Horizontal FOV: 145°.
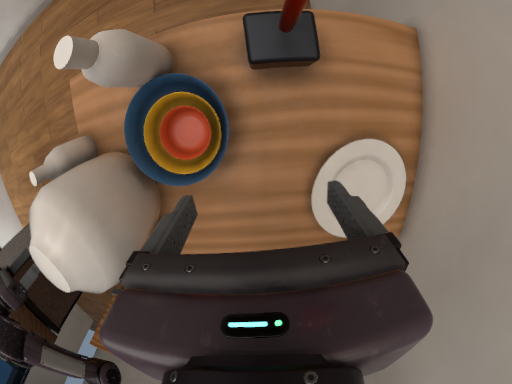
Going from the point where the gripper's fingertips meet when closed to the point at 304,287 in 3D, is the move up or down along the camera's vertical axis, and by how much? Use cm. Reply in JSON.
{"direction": "down", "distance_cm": 2.5}

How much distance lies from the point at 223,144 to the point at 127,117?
0.556 feet

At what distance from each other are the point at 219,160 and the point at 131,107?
17.3cm

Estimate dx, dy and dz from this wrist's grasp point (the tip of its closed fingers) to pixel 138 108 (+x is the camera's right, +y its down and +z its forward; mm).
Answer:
(-199, -144, 113)

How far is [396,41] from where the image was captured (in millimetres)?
240

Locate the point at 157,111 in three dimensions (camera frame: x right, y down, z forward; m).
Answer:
(-0.158, -0.129, 0.280)

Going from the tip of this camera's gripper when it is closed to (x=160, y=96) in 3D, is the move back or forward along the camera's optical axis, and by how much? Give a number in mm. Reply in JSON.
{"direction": "forward", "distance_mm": 124}

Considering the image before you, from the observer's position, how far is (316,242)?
43.7 centimetres

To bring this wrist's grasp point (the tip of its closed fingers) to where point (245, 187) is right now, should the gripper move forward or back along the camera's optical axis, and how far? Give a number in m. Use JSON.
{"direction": "forward", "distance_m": 0.215}

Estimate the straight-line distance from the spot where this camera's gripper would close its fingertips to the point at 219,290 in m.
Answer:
0.108

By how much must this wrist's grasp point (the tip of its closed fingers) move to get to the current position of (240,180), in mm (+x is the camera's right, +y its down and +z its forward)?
(-32, -27, 208)

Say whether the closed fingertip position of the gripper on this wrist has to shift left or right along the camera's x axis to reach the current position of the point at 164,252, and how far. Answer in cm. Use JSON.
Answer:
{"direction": "left", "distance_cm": 5.7}

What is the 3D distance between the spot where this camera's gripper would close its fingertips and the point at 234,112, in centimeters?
21.1

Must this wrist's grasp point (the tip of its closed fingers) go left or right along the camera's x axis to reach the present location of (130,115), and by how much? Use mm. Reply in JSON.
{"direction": "left", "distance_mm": 209}

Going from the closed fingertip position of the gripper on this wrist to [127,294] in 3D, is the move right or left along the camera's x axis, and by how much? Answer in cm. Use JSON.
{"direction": "left", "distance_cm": 5.1}

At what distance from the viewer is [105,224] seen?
8.51 inches

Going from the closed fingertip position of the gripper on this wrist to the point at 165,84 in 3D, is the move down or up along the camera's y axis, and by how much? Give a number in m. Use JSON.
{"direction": "up", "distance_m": 0.175}

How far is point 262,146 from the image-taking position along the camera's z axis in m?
0.344

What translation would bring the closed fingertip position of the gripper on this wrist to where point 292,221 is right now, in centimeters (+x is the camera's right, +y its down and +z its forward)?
(7.2, 5.6, 24.7)

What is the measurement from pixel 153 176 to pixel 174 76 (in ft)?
0.549
